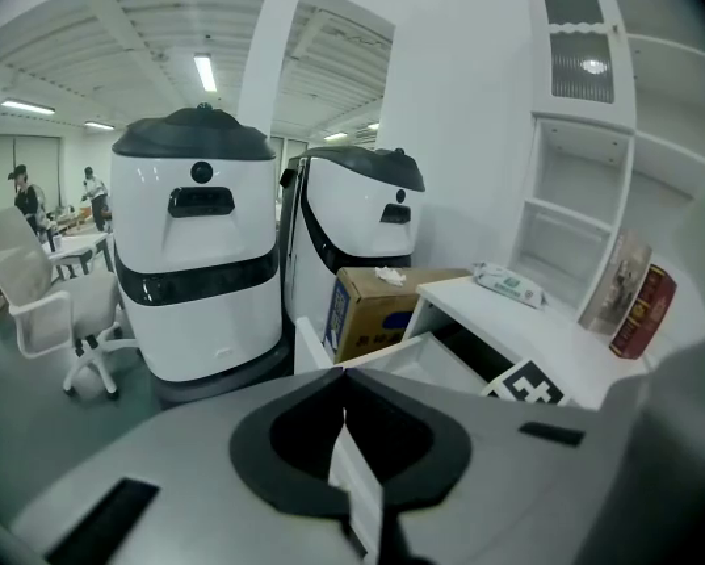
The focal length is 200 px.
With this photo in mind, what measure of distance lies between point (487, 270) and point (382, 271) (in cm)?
28.2

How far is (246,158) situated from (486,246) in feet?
3.161

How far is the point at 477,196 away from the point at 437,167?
0.936ft

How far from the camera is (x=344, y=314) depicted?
54.4 cm

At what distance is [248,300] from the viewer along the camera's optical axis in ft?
2.026

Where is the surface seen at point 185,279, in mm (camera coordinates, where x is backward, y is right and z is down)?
(-445, -457, -3)

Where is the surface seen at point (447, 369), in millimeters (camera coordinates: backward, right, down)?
(-407, 212, 197)

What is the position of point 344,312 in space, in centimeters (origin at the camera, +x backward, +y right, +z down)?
(-54.3, -2.1, 8.2)

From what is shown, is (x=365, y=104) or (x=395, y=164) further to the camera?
(x=365, y=104)

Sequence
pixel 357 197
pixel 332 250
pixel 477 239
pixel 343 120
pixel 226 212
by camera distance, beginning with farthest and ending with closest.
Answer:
pixel 343 120 → pixel 477 239 → pixel 332 250 → pixel 357 197 → pixel 226 212

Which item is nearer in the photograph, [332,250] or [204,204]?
[204,204]

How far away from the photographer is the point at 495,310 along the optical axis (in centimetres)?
34.4

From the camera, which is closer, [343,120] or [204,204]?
[204,204]

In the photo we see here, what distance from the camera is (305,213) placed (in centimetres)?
76.8

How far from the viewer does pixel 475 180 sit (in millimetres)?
767

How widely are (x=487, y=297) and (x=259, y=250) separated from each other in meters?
0.636

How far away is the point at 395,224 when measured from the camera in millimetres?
786

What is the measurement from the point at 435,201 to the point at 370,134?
156.39 inches

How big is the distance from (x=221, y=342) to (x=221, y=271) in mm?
262

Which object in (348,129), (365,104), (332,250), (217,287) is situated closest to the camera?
(217,287)

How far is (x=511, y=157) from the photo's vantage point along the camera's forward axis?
0.608 metres

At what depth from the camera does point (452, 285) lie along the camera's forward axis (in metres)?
0.416

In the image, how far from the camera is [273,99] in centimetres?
85.6
